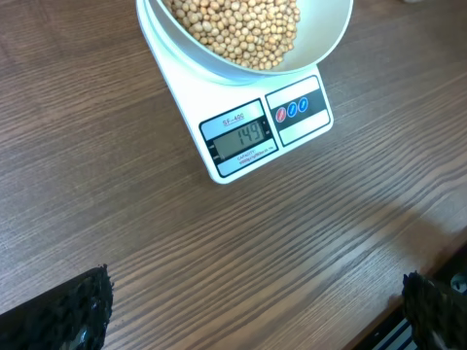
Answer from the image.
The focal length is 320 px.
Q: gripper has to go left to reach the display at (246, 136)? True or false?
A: true
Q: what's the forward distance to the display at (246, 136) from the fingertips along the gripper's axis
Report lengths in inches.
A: 8.5
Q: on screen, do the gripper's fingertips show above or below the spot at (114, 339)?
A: above
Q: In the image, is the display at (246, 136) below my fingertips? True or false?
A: false
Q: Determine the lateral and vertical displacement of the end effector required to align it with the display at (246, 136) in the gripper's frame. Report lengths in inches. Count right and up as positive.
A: [-0.7, -1.1]
